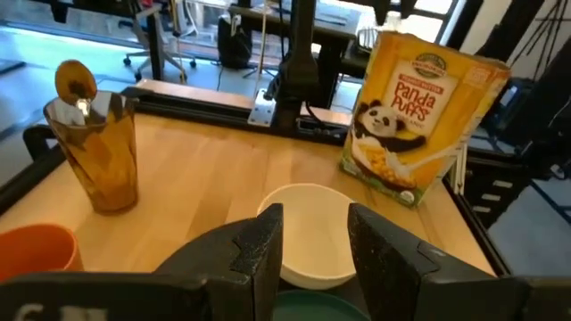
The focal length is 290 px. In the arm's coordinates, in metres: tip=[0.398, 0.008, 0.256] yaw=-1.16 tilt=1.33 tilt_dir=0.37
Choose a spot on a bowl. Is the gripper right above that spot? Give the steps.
Bowl: pixel (310, 259)
Spot straight below the gripper: below the image
Error right in the image ~ 0.058 m
Error up in the image ~ 0.166 m
Image right, in the arm's axes = (cos(yaw), sin(yaw)) = (cos(-1.16), sin(-1.16)) = (0.399, -0.917)
Image up, in the arm's axes = (-sin(yaw), cos(yaw)) = (0.917, 0.399)
Move = error right * image right + error up * image up = 0.058 * (0.399, -0.917) + 0.166 * (0.917, 0.399) = (0.175, 0.013) m
New position = tip + move = (0.398, 0.008) + (0.175, 0.013) = (0.573, 0.021) m
Length of the move = sqrt(0.175**2 + 0.013**2) = 0.175 m
Lined up (within 0.02 m)? 0.175 >= 0.02, so no
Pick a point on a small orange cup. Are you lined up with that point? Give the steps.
Small orange cup: pixel (38, 246)
Spot straight below the gripper: below the image
Error right in the image ~ -0.224 m
Error up in the image ~ 0.103 m
Image right, in the arm's axes = (cos(yaw), sin(yaw)) = (cos(-1.16), sin(-1.16)) = (0.399, -0.917)
Image up, in the arm's axes = (-sin(yaw), cos(yaw)) = (0.917, 0.399)
Move = error right * image right + error up * image up = -0.224 * (0.399, -0.917) + 0.103 * (0.917, 0.399) = (0.005, 0.247) m
New position = tip + move = (0.398, 0.008) + (0.005, 0.247) = (0.403, 0.255) m
Length of the move = sqrt(0.005**2 + 0.247**2) = 0.247 m
Lined up (within 0.02 m)? 0.247 >= 0.02, so no
